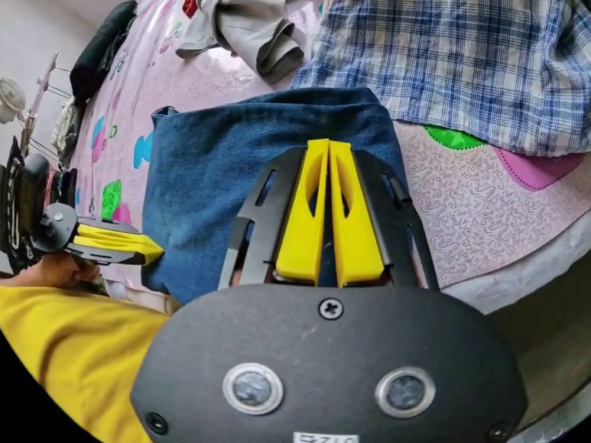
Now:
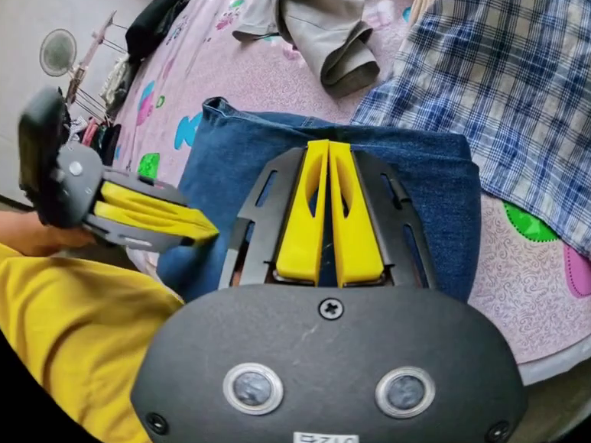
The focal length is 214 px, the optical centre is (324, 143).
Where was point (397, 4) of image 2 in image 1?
[316, 3]
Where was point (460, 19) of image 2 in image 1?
[359, 0]
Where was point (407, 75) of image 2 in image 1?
[324, 50]
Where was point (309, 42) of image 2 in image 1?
[243, 43]
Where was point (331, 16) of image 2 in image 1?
[259, 20]
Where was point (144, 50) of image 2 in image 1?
[89, 90]
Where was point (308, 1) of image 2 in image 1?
[239, 11]
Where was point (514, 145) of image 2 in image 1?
[420, 82]
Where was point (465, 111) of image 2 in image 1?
[376, 68]
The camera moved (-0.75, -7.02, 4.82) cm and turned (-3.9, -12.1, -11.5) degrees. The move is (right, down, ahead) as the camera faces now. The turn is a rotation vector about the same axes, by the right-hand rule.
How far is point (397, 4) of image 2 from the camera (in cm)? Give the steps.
Same point in image 1: (316, 3)
Lens distortion: too large to triangulate
Estimated depth ~ 32.0 cm
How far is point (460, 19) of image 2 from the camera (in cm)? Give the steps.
Same point in image 1: (359, 0)
Lens distortion: too large to triangulate
Estimated depth ~ 20.1 cm
